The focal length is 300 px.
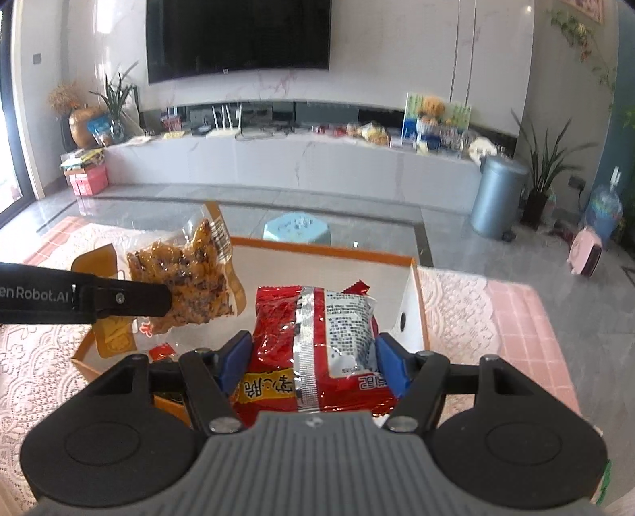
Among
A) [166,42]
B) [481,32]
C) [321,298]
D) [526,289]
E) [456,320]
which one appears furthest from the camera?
[166,42]

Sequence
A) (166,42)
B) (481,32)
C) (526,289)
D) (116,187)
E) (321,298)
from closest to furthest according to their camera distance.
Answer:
(321,298)
(526,289)
(481,32)
(166,42)
(116,187)

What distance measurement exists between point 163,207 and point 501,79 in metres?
2.10

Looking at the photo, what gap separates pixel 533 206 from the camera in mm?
1475

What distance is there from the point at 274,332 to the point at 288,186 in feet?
5.30

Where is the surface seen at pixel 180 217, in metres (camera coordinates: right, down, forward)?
(-0.716, -0.215, 1.461)

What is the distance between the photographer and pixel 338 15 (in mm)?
1260

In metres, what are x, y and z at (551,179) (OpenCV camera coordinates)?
(1.379, -0.477, 1.340)

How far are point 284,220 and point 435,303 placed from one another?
78.5cm

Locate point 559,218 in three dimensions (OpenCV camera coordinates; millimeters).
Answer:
(1701, -294, 1599)

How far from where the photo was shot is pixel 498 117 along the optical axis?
4.670 ft

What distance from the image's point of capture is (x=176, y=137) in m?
1.65

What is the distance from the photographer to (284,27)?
126.5 centimetres

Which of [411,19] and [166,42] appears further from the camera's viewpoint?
[166,42]

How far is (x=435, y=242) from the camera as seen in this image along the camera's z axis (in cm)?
133.2

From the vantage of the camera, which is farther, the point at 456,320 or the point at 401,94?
the point at 401,94

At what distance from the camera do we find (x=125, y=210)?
154.1cm

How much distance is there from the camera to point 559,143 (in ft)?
4.45

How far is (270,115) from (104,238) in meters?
1.43

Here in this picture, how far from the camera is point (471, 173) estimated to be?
141.1 centimetres

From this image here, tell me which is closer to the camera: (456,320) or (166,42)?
(456,320)

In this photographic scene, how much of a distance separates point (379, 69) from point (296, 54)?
0.46 metres

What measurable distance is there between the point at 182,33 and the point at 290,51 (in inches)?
28.20
